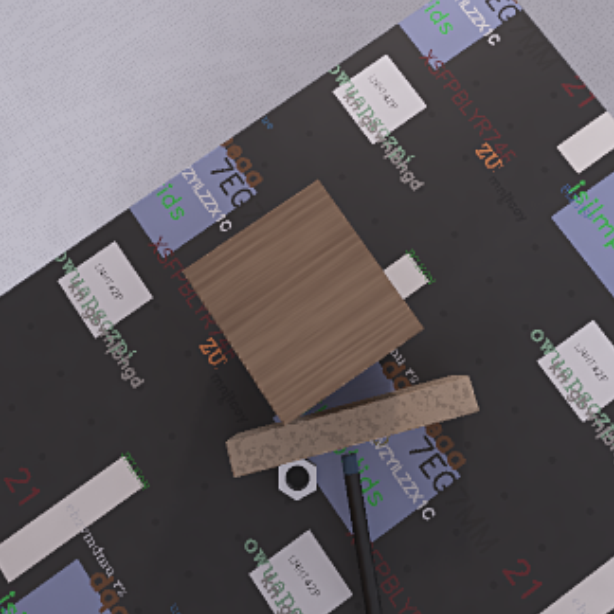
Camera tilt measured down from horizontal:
85°
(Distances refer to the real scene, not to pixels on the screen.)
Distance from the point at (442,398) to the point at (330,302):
14.7cm
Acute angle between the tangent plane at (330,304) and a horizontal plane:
0°
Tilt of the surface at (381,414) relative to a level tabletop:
0°
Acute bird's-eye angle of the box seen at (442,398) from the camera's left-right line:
15°
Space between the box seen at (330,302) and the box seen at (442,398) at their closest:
0.7cm
